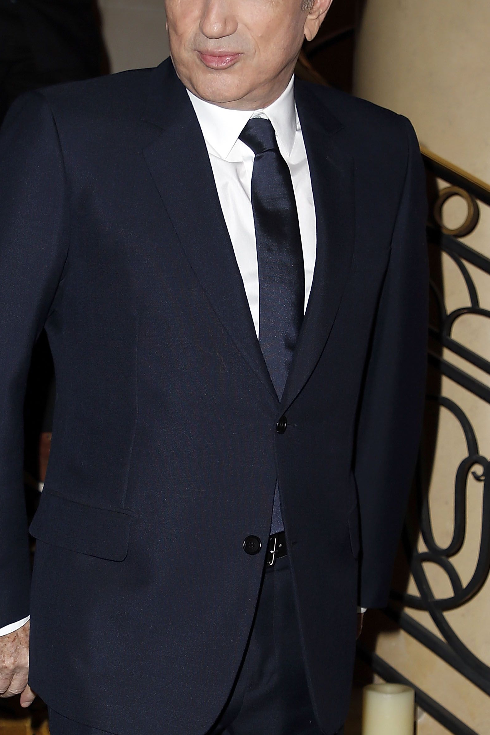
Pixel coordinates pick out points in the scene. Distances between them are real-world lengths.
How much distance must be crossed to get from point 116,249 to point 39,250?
9 cm

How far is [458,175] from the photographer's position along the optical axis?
224 centimetres

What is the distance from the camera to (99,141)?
1.31 meters

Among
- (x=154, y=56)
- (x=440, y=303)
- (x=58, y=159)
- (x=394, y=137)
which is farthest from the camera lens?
(x=154, y=56)

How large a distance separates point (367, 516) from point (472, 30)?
124 centimetres

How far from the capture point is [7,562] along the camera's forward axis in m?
1.32

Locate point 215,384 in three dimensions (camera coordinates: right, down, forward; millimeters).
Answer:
(-34, 19, 1295)

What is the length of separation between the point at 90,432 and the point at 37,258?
0.21 meters

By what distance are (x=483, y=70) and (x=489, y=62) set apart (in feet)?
0.07

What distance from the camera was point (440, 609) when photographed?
2477mm

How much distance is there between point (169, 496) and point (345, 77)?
4168mm

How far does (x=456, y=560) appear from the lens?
8.21 ft

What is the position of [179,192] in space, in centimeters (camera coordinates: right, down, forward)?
(-7, -20, 130)

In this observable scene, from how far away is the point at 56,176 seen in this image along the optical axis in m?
1.28

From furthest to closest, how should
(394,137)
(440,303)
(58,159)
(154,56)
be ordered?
(154,56)
(440,303)
(394,137)
(58,159)

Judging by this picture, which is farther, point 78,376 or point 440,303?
point 440,303

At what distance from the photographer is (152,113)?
1.35 m

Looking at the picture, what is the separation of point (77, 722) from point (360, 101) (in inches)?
34.7

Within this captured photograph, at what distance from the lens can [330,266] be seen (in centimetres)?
138

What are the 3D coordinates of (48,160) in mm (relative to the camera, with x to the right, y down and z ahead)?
(-220, -231, 1278)

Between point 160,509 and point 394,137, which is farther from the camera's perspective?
point 394,137

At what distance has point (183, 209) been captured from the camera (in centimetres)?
130

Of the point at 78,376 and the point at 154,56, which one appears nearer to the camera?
the point at 78,376
